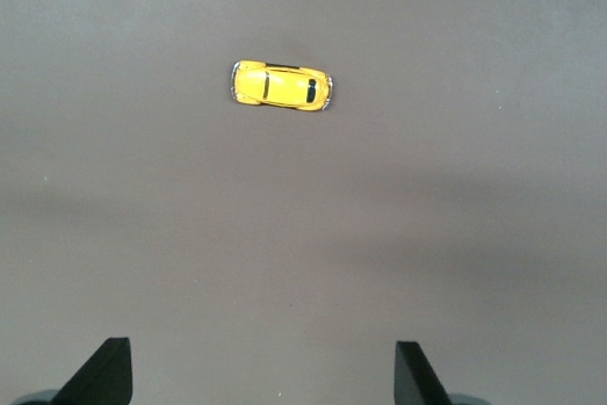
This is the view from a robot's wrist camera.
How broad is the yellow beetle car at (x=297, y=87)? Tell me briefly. 1.8 in, roughly.
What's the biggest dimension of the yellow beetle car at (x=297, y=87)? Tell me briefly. I'd guess 4.4 in.
